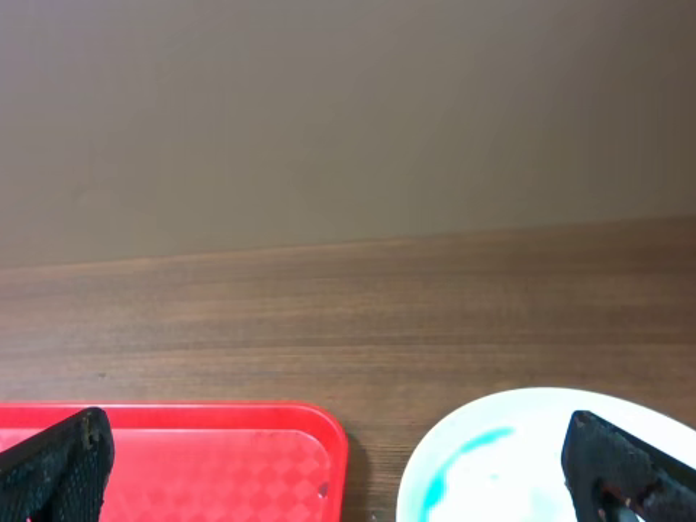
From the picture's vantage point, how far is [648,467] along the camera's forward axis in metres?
0.071

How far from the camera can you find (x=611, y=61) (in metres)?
0.515

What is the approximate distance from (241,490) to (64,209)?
0.531 m

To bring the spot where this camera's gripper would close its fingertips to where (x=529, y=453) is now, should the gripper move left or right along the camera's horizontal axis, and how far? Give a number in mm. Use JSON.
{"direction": "right", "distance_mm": 115}

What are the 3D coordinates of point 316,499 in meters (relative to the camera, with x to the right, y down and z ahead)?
(-0.019, 0.146, 0.288)

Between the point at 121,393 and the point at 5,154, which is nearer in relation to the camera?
the point at 121,393

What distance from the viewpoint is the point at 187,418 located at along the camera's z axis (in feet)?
1.158

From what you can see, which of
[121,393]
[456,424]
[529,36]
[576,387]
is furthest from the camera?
[529,36]

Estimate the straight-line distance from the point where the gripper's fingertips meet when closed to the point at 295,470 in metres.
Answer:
0.240

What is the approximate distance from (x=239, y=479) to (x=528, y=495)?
17.9 cm

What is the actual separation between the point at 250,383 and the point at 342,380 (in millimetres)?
80

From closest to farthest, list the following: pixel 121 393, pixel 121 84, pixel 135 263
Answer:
pixel 121 393
pixel 121 84
pixel 135 263

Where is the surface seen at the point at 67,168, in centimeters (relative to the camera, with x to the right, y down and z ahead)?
(-37.9, -12.4, 62.2)

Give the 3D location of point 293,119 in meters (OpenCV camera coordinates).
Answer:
(-0.066, -0.172, 0.570)

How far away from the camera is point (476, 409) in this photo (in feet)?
0.978

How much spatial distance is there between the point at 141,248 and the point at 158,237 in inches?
1.41

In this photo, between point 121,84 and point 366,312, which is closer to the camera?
point 366,312

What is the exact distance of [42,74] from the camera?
1.862ft

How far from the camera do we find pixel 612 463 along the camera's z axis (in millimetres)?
80

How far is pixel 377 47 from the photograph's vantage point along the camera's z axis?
1.725 ft

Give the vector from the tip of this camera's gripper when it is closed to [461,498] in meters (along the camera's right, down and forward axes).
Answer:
(0.067, 0.102, 0.176)

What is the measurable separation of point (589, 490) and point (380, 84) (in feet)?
1.704

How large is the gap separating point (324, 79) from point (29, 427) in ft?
1.477

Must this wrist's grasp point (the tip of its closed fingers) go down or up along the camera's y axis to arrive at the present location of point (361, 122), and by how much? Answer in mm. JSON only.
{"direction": "up", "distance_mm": 201}

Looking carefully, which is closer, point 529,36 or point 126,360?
point 126,360

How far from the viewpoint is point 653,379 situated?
13.75 inches

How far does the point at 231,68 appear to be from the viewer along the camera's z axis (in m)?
0.548
